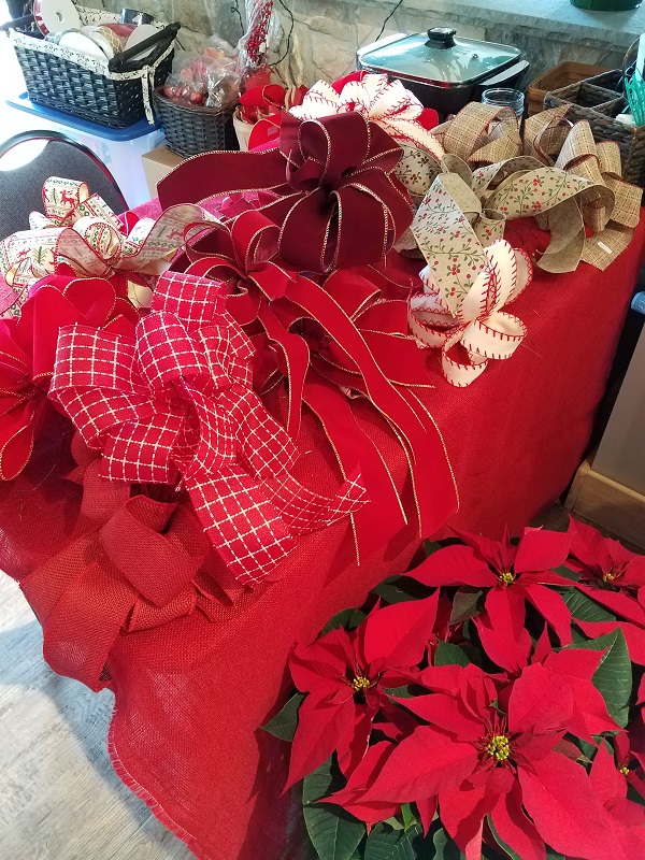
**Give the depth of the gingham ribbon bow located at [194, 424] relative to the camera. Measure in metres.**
Roughly 1.04 m.

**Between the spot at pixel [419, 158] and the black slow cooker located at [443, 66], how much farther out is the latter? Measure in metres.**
Roughly 0.38 m.

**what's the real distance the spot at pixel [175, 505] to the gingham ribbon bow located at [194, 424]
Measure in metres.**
Roughly 0.10 m.

